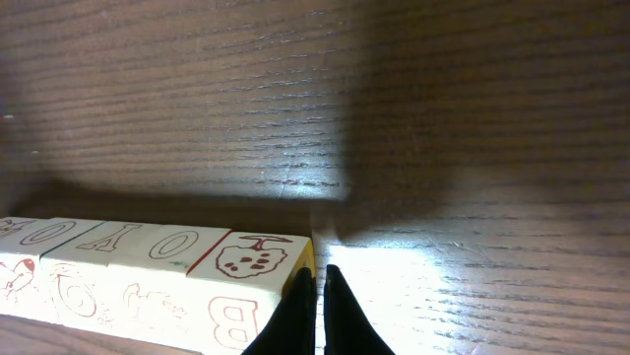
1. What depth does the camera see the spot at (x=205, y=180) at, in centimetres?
11.3 centimetres
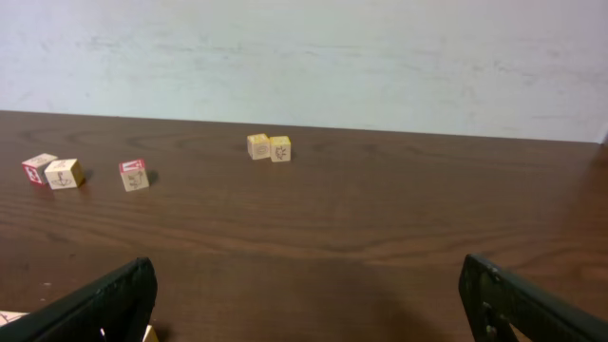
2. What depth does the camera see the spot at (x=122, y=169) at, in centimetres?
39.3 centimetres
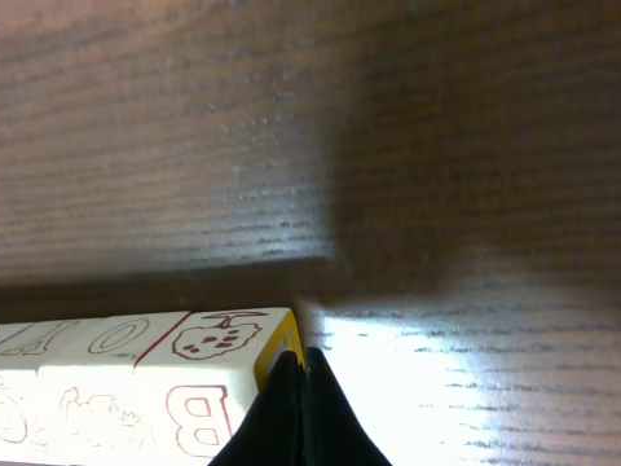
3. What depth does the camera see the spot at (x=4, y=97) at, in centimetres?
11.7 centimetres
